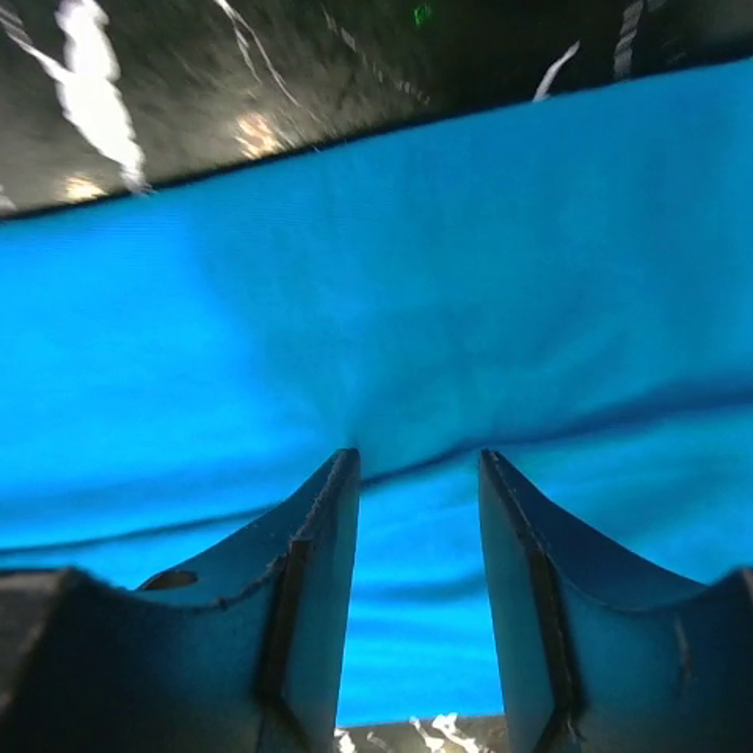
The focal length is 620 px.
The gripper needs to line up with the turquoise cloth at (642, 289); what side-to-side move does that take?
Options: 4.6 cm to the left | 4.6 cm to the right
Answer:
4.6 cm to the right
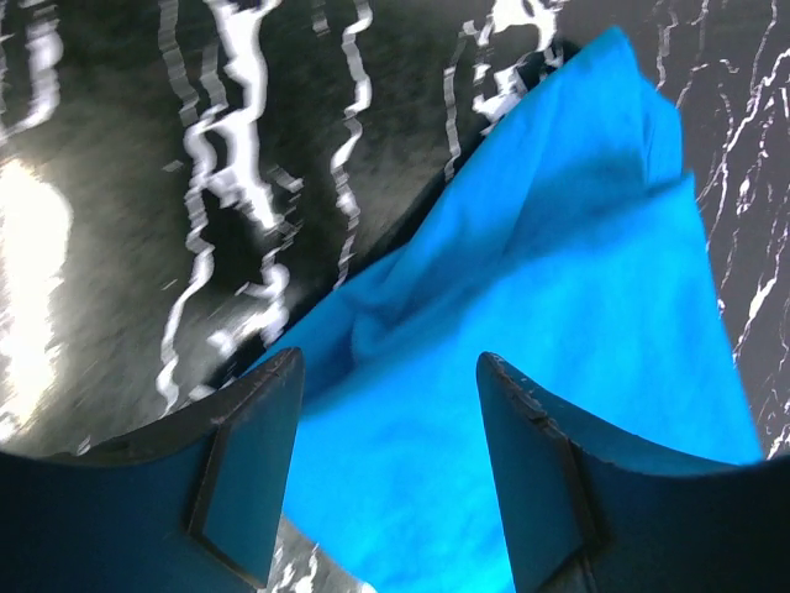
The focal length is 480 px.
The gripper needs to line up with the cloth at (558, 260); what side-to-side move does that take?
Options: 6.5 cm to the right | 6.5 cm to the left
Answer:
6.5 cm to the right
